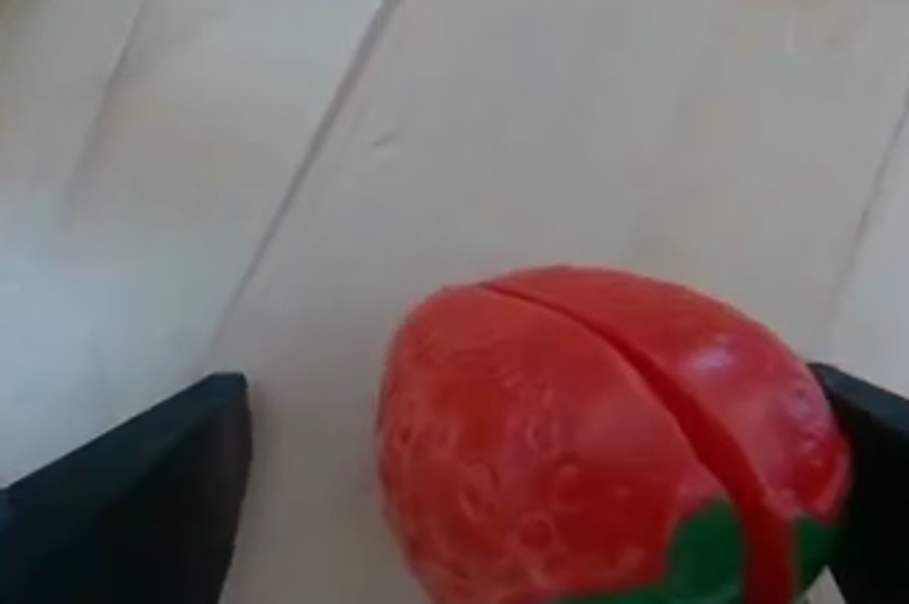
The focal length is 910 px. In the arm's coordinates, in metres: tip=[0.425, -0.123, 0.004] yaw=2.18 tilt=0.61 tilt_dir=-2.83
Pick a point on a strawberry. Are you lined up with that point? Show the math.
Strawberry: at (611, 473)
Spot straight below the gripper: (512, 410)
Gap right in the picture ≈ -0.001 m
Gap up in the picture ≈ -0.008 m
Picture right, in the arm's axes = (cos(yaw), sin(yaw)) = (cos(2.18), sin(2.18)) = (-0.572, 0.820)
Picture up, in the arm's axes = (-sin(yaw), cos(yaw)) = (-0.820, -0.572)
Move = gap right × picture right + gap up × picture up = -0.001 × (-0.572, 0.820) + (-0.008) × (-0.820, -0.572) = (0.007, 0.004) m
Target = tip + move = (0.425, -0.123) + (0.007, 0.004) = (0.432, -0.119) m
Distance to move = √(0.007² + 0.004²) = 0.008 m
Lined up (within 0.02 m)? 0.008 < 0.02, so yes
